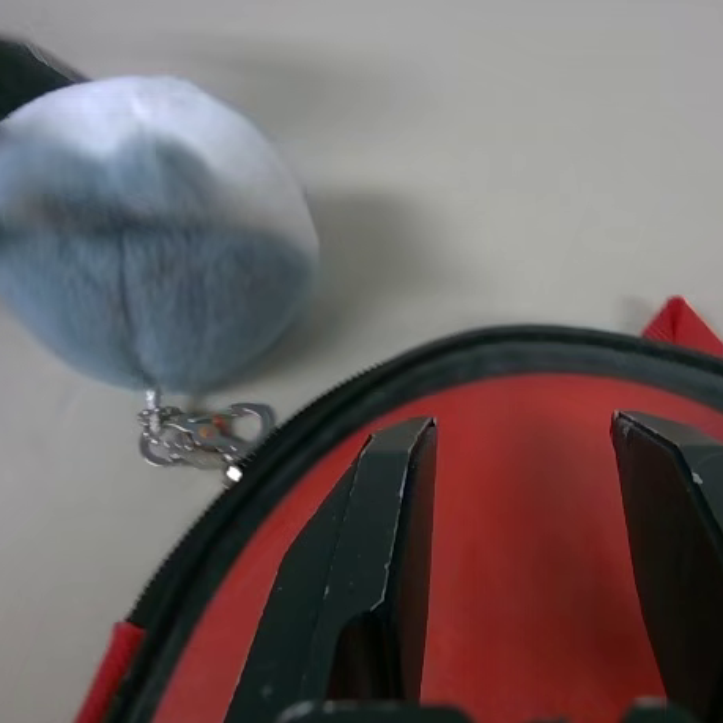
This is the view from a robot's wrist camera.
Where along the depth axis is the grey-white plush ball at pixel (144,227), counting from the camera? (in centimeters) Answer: 12.7 centimeters
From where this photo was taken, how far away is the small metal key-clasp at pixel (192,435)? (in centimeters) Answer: 16.3 centimeters
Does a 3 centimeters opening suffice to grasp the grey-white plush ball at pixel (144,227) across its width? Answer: No
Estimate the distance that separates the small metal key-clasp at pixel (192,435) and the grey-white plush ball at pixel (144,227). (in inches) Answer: 2.3 inches
